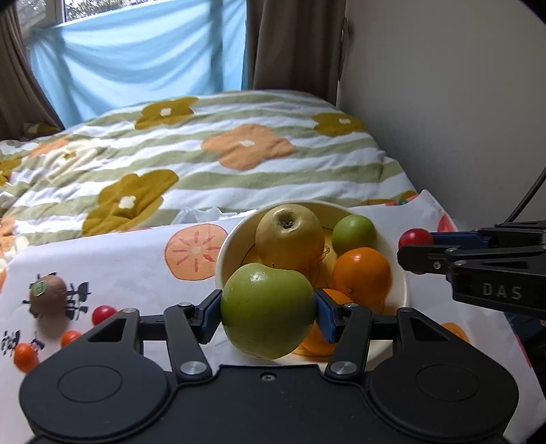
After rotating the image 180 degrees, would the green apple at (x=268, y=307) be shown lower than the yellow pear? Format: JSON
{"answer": "no"}
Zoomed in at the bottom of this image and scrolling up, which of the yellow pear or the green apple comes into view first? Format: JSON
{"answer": "the green apple"}
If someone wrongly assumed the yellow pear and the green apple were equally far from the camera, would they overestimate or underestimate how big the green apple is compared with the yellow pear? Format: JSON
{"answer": "overestimate"}
